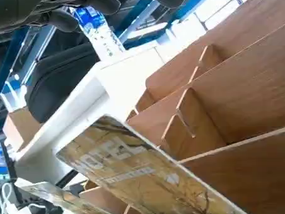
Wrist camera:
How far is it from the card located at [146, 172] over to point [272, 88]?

11.0 centimeters

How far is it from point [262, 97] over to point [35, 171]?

116.2 centimeters

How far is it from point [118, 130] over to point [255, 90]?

12.1 centimeters

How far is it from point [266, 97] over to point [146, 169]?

11.2 centimeters

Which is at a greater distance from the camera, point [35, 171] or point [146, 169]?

Point [35, 171]

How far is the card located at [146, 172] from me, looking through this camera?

8.9 centimeters

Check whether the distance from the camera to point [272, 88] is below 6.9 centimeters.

No

